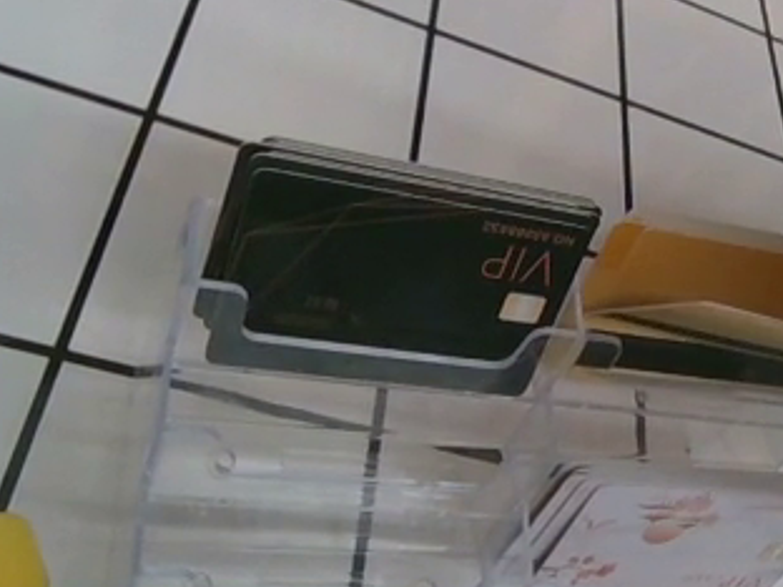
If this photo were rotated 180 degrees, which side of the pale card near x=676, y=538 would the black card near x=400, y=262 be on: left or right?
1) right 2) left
1
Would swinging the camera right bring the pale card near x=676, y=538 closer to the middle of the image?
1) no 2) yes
2
